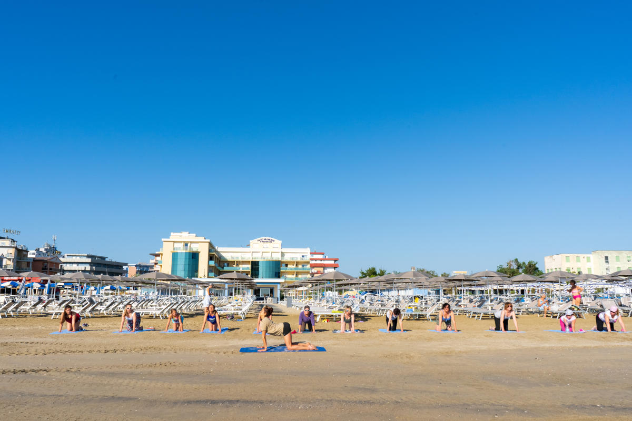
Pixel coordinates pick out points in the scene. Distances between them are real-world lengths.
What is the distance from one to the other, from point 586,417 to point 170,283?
28.5 metres

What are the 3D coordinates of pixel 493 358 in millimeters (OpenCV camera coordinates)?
(3091, 2578, 7930)

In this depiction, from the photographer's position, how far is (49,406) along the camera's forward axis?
468cm

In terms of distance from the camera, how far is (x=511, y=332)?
1250 cm

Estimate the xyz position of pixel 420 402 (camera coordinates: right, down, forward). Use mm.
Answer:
(1129, 2079, 4926)

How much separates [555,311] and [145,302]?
59.0ft

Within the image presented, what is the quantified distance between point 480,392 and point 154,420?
3.63 m

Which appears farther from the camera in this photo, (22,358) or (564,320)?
(564,320)

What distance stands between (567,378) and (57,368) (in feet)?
23.8

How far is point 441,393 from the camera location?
534 centimetres

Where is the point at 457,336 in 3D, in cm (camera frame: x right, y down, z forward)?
(364, 323, 1173)

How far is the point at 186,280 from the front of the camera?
25.6 metres

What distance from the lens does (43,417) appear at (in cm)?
430

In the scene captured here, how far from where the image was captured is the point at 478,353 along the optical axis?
852 centimetres

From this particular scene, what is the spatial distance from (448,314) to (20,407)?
10773 mm

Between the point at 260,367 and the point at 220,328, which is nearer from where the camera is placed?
the point at 260,367

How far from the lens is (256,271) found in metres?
68.3

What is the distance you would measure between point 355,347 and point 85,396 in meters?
5.63

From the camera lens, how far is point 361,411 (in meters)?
4.62

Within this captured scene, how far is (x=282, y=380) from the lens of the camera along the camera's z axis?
6.06m

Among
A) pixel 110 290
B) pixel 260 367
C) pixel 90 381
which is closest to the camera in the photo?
pixel 90 381

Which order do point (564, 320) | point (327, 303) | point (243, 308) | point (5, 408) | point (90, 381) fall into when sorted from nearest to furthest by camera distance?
point (5, 408) < point (90, 381) < point (564, 320) < point (243, 308) < point (327, 303)

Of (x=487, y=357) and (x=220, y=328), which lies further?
(x=220, y=328)
